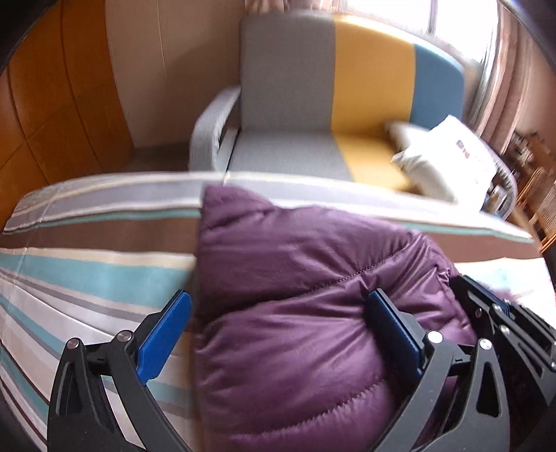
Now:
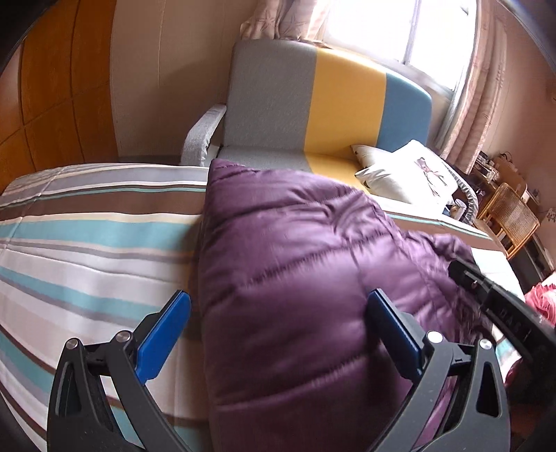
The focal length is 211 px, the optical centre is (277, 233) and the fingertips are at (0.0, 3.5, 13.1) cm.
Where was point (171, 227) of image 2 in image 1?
[166, 274]
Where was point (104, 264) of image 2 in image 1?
[101, 322]
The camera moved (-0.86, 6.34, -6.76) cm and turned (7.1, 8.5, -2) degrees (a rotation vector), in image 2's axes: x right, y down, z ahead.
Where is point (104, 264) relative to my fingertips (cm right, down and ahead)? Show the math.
Match in image 1: (101, 322)
Lens distortion: too large to triangulate
Depth by eye ≈ 16.8 cm
Right of the camera ≈ -18.4 cm
Down from the camera ≈ 3.4 cm
Offset = (right, down, depth) − fingertips = (-18.4, 3.4, 16.8) − (0.0, 3.5, 13.1) = (-18.4, -0.1, 3.7) cm
Between the fingers? no
